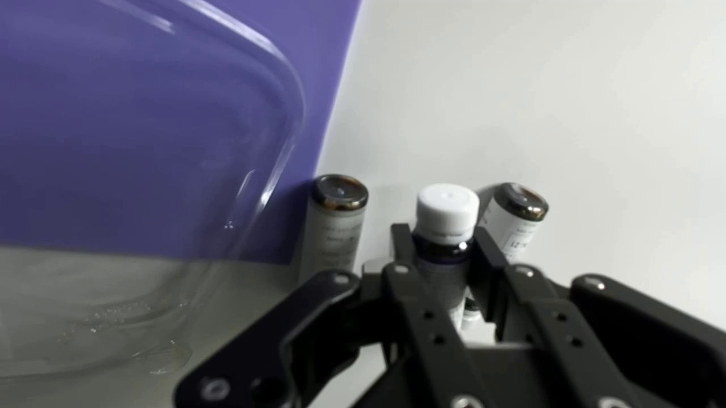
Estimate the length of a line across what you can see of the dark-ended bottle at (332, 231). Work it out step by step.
Actual size: about 2.4 cm
Edge pixels: (303, 225), (359, 238)
Size in the image = sqrt((359 - 303)^2 + (238 - 225)^2) = 57 px
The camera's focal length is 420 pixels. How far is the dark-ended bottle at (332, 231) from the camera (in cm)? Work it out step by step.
Depth = focal length * actual size / size in the image = 420 * 2.4 / 57 = 17.7 cm
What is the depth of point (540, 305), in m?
0.102
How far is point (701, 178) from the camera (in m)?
0.224
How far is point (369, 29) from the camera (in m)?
0.147
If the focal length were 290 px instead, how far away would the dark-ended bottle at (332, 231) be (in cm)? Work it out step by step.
Depth = focal length * actual size / size in the image = 290 * 2.4 / 57 = 12.2 cm
